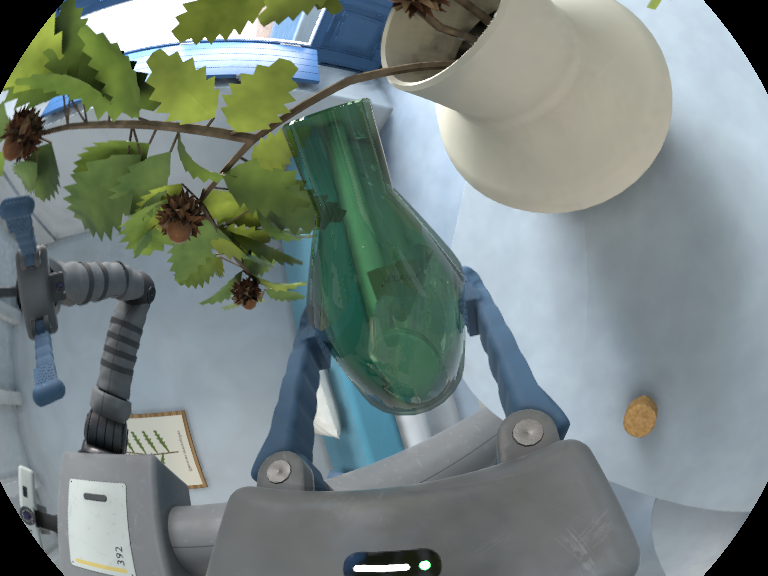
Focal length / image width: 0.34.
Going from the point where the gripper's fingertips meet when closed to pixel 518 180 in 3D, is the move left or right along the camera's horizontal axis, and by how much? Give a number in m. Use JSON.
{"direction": "right", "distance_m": 0.095}

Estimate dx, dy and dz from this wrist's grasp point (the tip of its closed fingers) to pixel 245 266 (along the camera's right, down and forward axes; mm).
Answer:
(-163, -38, 91)

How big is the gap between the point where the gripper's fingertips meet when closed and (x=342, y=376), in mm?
763

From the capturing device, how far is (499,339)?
100 millimetres

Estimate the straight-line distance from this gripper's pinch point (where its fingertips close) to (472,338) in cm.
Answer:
27.2

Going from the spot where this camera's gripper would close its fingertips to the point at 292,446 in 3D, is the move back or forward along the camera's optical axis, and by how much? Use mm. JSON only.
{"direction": "back", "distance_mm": 98}

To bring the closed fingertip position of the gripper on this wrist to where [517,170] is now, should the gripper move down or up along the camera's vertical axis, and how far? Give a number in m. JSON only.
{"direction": "up", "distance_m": 0.099}

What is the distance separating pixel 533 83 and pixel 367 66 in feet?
5.87

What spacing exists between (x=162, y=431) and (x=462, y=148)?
1852mm

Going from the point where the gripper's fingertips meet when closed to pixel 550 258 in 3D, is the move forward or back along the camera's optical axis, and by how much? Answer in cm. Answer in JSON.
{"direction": "forward", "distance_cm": 9.5}

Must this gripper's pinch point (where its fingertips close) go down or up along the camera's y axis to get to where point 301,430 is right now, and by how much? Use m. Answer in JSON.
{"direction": "down", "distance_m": 0.045}

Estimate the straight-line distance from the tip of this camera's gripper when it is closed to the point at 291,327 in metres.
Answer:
1.57

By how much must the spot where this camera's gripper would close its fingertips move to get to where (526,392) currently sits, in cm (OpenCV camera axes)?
(4.2, 2.1, -10.4)

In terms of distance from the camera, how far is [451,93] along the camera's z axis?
11.2cm

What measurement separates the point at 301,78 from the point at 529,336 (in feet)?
4.56

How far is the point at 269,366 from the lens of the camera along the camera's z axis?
145.2 centimetres

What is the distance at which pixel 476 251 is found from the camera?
1.233ft

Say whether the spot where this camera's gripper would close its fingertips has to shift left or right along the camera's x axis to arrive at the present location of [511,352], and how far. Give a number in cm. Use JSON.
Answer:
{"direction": "right", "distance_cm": 4.6}

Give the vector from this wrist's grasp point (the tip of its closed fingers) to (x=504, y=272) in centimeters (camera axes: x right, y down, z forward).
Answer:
(16.3, -3.5, 15.9)

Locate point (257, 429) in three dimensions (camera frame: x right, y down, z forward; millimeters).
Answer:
(-761, 852, 1271)
